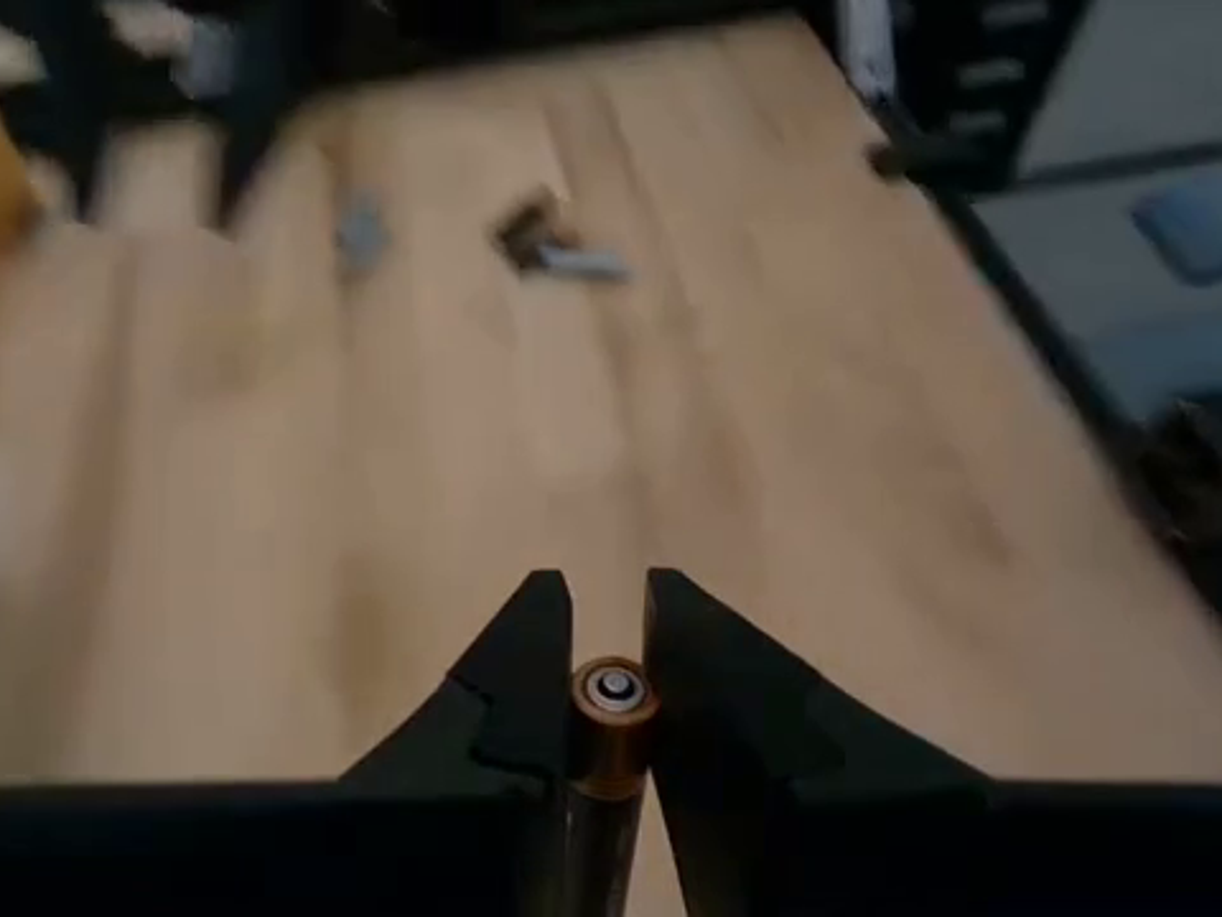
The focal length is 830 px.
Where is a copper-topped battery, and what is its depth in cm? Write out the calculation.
Location: (612, 699)
Edges: (611, 798), (615, 658)
Size in the image = sqrt((615 - 611)^2 + (798 - 658)^2) = 140 px
Real size: about 1.5 cm
Distance from the camera = focal length * real size / size in the image = 830 * 1.5 / 140 = 8.9 cm
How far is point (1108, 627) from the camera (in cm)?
31.4
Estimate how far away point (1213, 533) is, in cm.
30.8
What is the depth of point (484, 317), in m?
0.440
